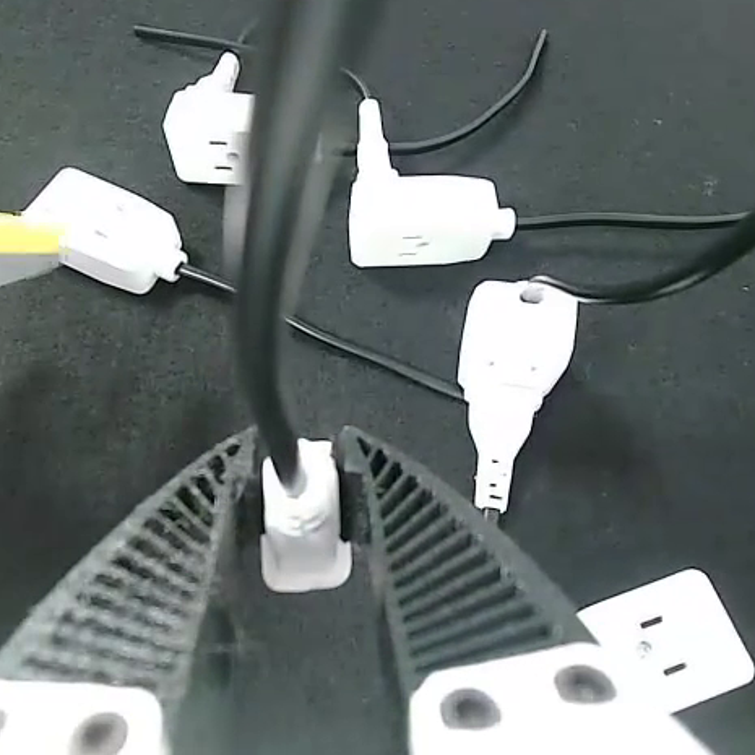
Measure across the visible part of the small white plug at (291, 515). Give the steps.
Physical span ≈ 1.3 cm
Edge pixels: (263, 515), (340, 515)
Apparent span = 340 - 263 = 77 px
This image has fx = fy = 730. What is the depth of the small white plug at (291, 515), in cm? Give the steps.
Depth = focal length × physical span / apparent span = 730 × 1.3 / 77 = 12.3 cm
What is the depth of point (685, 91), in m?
0.281
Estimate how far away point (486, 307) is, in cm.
21.0
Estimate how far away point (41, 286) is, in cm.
25.2
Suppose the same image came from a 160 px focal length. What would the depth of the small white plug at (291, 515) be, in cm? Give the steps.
Depth = focal length × physical span / apparent span = 160 × 1.3 / 77 = 2.7 cm
